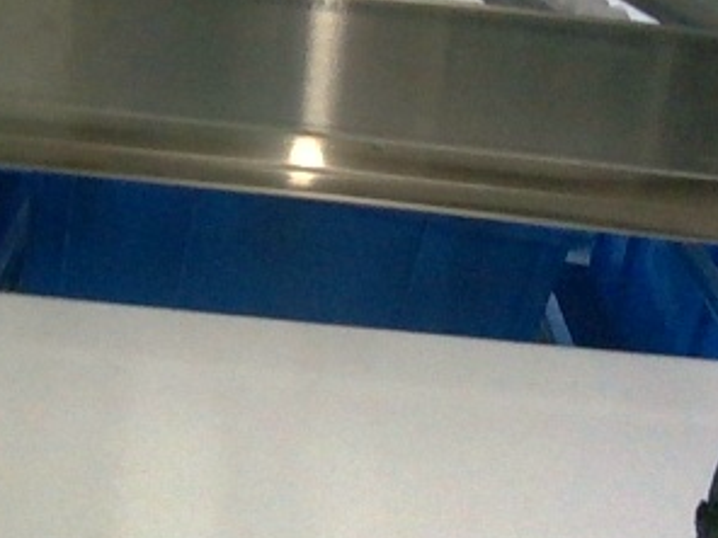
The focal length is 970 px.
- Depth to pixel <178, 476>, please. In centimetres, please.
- It's roughly 42.8 cm from the lens.
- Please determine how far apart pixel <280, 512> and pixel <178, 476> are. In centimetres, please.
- Estimated: 4.8 cm.
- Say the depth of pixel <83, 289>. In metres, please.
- Depth: 0.835 m.
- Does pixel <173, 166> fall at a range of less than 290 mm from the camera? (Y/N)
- N.
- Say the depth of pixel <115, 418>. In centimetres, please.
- 44.6 cm.
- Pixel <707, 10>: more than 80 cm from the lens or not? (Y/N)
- N.
